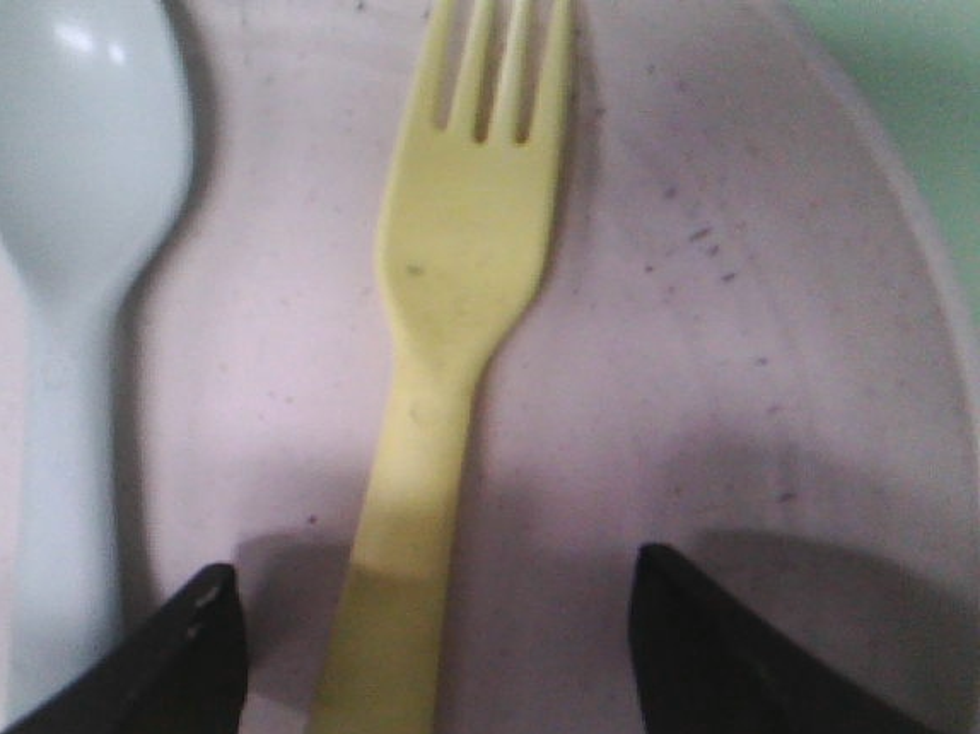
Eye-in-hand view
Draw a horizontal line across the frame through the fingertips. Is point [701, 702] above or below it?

Point [701, 702] appears below the fingertips in the frame.

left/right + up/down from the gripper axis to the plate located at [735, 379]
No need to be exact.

Shift 43 mm to the right and 28 mm up.

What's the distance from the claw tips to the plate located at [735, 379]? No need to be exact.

Distance is 56 mm.

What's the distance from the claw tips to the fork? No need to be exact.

Distance is 64 mm.

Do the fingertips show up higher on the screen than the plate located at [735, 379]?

No.

